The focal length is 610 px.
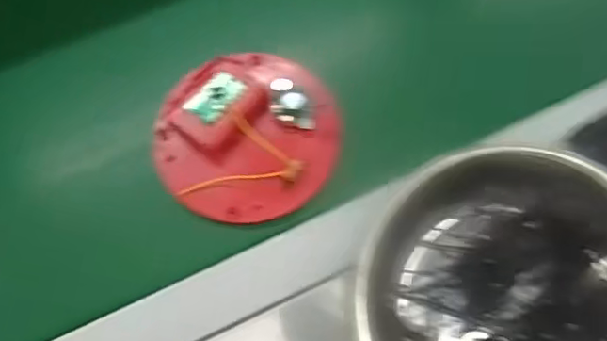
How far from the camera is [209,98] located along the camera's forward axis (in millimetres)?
411

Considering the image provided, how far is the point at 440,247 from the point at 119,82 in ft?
2.27

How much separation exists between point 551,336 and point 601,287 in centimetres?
4.2

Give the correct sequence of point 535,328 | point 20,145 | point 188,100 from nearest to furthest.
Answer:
point 535,328
point 188,100
point 20,145

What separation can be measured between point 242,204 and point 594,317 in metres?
0.23

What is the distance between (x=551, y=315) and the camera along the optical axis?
1.208 feet

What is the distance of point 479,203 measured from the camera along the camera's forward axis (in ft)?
1.29

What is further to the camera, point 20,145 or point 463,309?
point 20,145

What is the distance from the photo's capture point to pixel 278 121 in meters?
0.42

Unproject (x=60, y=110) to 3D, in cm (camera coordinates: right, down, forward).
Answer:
(-35.7, -8.8, 89.6)

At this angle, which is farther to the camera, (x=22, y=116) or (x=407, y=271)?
(x=22, y=116)

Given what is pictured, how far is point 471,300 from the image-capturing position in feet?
1.23

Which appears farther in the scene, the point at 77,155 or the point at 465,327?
the point at 77,155

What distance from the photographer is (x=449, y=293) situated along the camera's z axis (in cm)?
37.5

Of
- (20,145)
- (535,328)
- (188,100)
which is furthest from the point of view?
(20,145)

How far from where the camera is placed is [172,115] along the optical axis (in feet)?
1.34

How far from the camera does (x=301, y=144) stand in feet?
1.38

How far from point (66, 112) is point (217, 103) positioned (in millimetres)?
576

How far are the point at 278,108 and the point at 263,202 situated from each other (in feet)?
0.22

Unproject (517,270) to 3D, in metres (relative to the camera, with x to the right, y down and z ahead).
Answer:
(0.132, 0.062, 0.376)

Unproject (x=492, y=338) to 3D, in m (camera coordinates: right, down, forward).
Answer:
(0.115, 0.102, 0.368)

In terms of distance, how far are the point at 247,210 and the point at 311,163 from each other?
0.06 meters

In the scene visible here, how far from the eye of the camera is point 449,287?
0.38 meters
